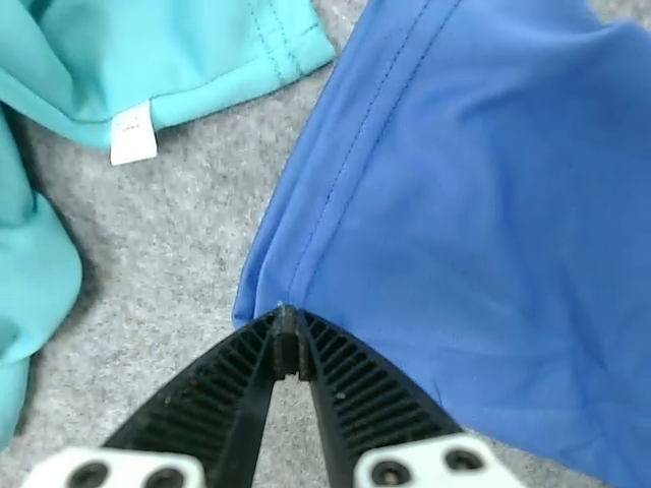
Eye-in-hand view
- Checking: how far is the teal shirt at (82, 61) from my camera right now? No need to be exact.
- 14 cm
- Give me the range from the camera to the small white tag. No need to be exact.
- 14 cm
